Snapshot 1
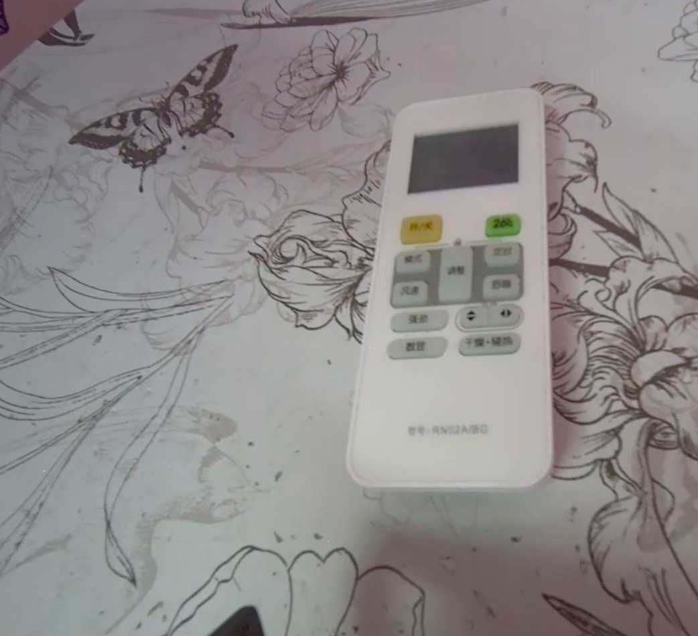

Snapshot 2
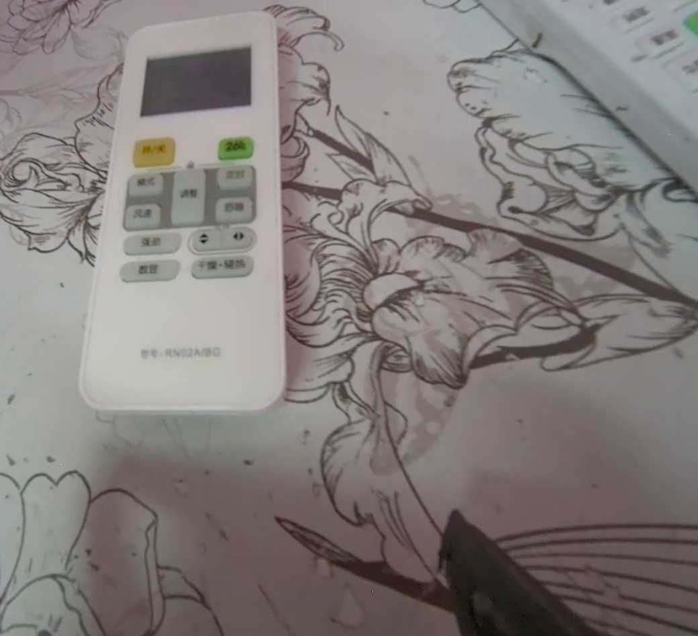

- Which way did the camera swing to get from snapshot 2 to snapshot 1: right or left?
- left
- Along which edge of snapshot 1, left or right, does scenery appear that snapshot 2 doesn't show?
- left
